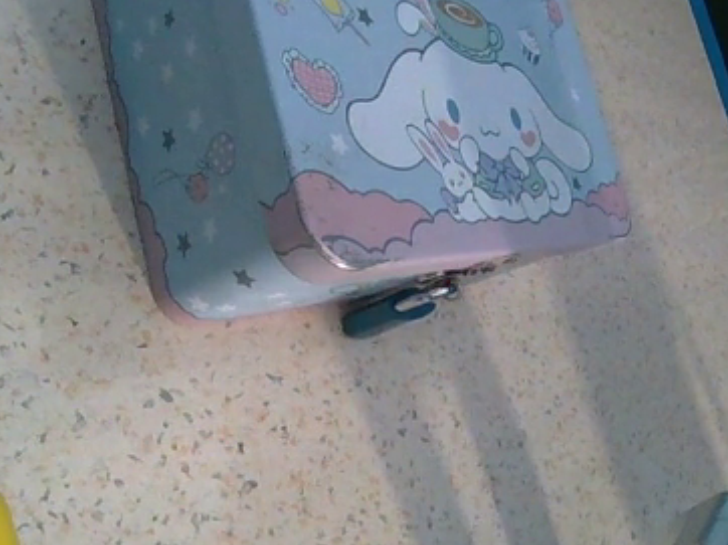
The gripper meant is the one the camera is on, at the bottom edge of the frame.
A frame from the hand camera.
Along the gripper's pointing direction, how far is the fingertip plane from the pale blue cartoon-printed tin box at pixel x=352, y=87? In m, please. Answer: 0.14 m or so.
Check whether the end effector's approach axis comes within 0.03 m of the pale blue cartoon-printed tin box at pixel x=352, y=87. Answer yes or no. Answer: yes
